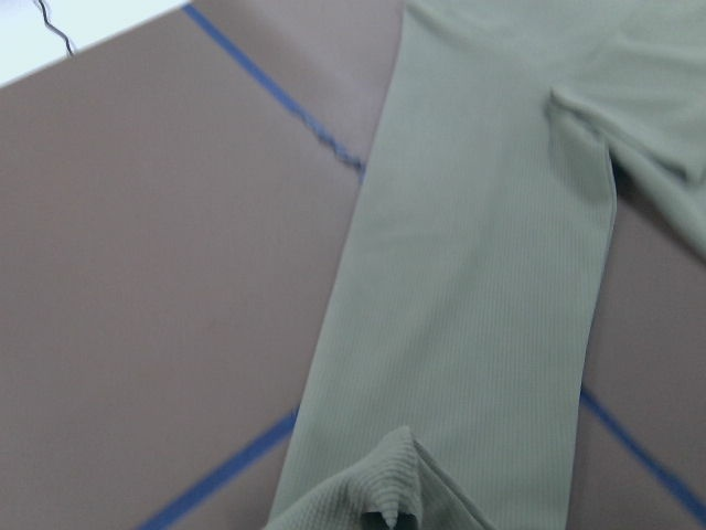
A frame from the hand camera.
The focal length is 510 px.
How far into the scene is the surface at (269, 130), counting from the camera?

44.3 cm.

Taking depth into account, what's the distance between the surface at (566, 470) and the surface at (564, 452)?

1.0 cm.

distance from camera to the surface at (566, 470)?

29.1 cm.

The surface at (163, 511) to the surface at (241, 468), how far?

4.6 cm.

